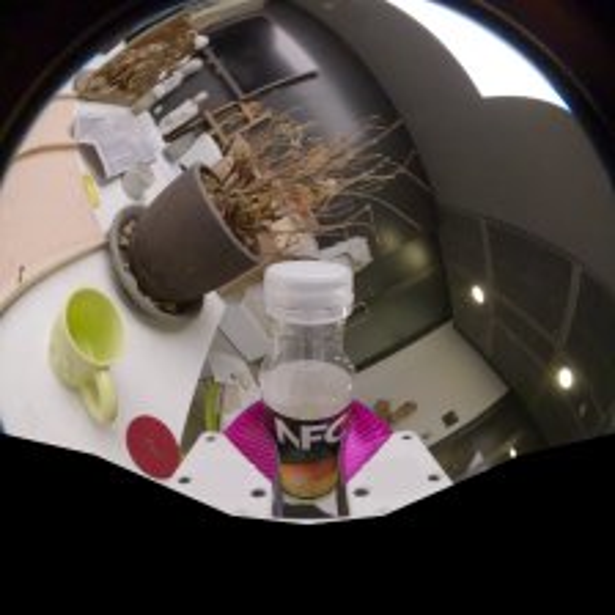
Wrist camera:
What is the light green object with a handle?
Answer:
The light green object with a handle is a mug.
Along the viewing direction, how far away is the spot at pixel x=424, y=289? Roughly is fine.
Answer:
3311 millimetres
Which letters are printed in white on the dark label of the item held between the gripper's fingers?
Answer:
The letters "NFC" are printed in white on the dark label.
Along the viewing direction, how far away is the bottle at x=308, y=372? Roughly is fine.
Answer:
92 millimetres
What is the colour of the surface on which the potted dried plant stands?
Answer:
The potted dried plant stands on a white surface.
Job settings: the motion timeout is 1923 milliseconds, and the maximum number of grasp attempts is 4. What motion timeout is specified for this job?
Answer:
The motion timeout specified for this job is 1923 milliseconds.
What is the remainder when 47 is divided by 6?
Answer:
The remainder is 5.
